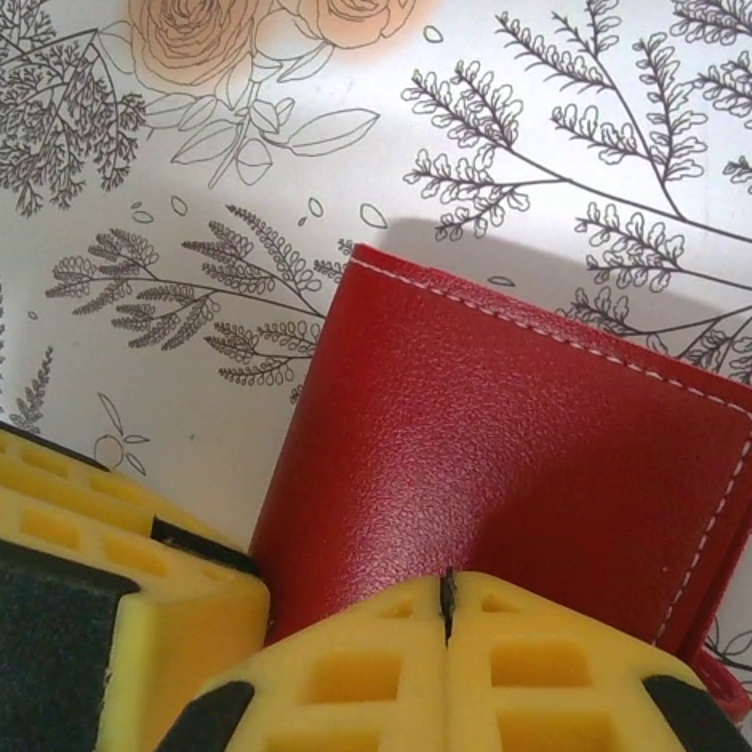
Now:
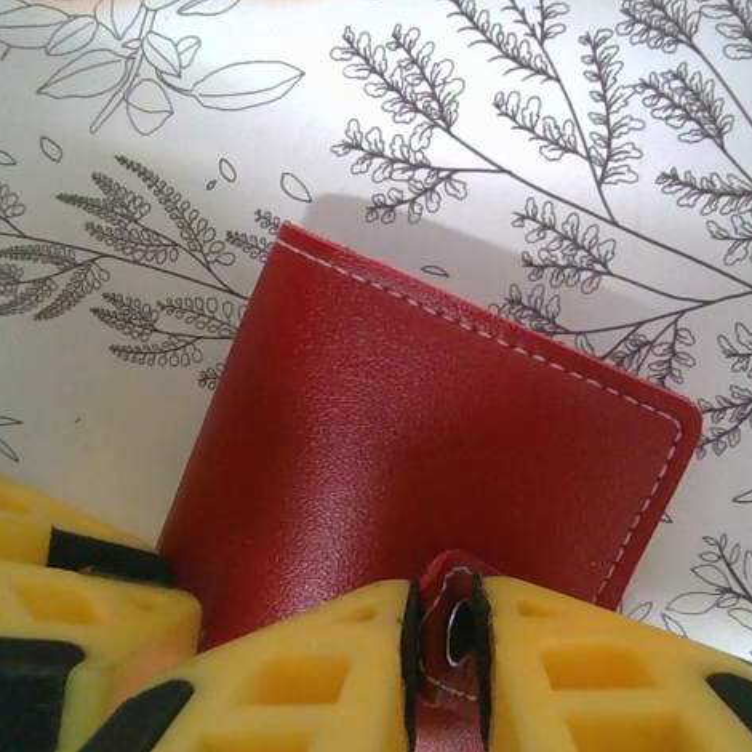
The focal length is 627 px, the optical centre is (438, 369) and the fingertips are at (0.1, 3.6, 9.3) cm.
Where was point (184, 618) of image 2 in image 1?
[248, 595]
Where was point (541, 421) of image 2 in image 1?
[598, 411]
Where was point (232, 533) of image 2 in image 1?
[307, 530]
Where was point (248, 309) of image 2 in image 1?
[325, 324]
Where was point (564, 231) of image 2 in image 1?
[628, 231]
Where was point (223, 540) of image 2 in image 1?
[299, 537]
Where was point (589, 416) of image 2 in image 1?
[651, 410]
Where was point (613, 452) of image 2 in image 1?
[679, 447]
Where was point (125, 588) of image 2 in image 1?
[200, 562]
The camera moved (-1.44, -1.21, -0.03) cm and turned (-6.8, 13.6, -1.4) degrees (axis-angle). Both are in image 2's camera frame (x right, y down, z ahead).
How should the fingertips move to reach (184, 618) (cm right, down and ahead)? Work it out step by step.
In image 1: (248, 595)
Lens distortion: small
Without the rotation = (248, 595) rotated by (6.8, -13.6, 1.4) degrees = (75, 526)
Parallax in x = 75 - 184 = -109 px
Pixels from centre = 75 - 438 = -363 px
Depth = (focal length * move right - pixels from centre * move ahead) / parallax = (627 * (-1.44) - (-363) * (-0.03)) / (-109) = (-902.88 - 10.89) / (-109) = -913.77 / (-109) = 8.4 cm
Right of the camera = (x - centre x) * depth / focal length = (184 - 438) * 8.4 / 627 = -3.4 cm
Down from the camera = (y - centre y) * depth / focal length = (618 - 369) * 8.4 / 627 = 3.3 cm
Offset = (right, down, depth) - fingertips = (-3.4, 3.3, 8.4) - (0.1, 3.6, 9.3) = (-3.5, -0.3, -0.9) cm
Would closing now pinch that exact spot? maybe
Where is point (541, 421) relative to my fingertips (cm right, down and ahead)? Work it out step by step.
In image 1: (598, 411)
Lens distortion: small
Without the rotation = (598, 411) rotated by (6.8, -13.6, 1.4) degrees = (445, 338)
Parallax in x = 445 - 541 = -96 px
Pixels from centre = 445 - 438 = 7 px
Depth = (focal length * move right - pixels from centre * move ahead) / parallax = (627 * (-1.44) - 7 * (-0.03)) / (-96) = (-902.88 - (-0.21)) / (-96) = -902.67 / (-96) = 9.4 cm
Right of the camera = (x - centre x) * depth / focal length = (541 - 438) * 9.4 / 627 = 1.5 cm
Down from the camera = (y - centre y) * depth / focal length = (421 - 369) * 9.4 / 627 = 0.8 cm
Offset = (right, down, depth) - fingertips = (1.5, 0.8, 9.4) - (0.1, 3.6, 9.3) = (1.4, -2.8, 0.1) cm
Would closing now pinch that exact spot? no
